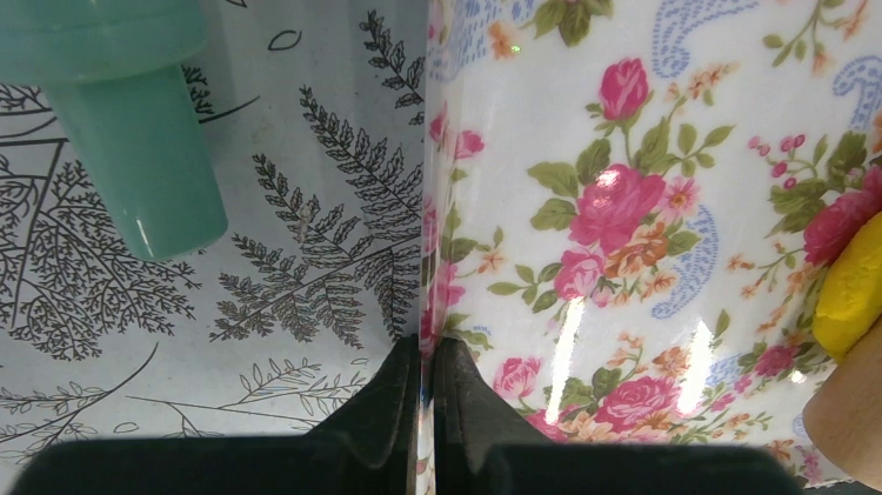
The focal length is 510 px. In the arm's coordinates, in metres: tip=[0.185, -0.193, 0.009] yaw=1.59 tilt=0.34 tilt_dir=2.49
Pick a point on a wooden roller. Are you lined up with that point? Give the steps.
Wooden roller: pixel (869, 414)
Spot straight below the gripper: (432, 346)
Offset right in the picture ≈ 0.133 m
Offset up in the picture ≈ -0.022 m
Picture right, in the arm's axes = (cos(yaw), sin(yaw)) = (cos(1.59), sin(1.59)) = (-0.019, 1.000)
Picture up, in the arm's axes = (-sin(yaw), cos(yaw)) = (-1.000, -0.019)
Move = offset right × picture right + offset up × picture up = 0.133 × (-0.019, 1.000) + (-0.022) × (-1.000, -0.019) = (0.019, 0.133) m
New position = tip + move = (0.185, -0.193) + (0.019, 0.133) = (0.204, -0.060) m
Length of the move = √(0.019² + 0.133²) = 0.134 m
Lined up (within 0.02 m)? 0.134 ≥ 0.02, so no
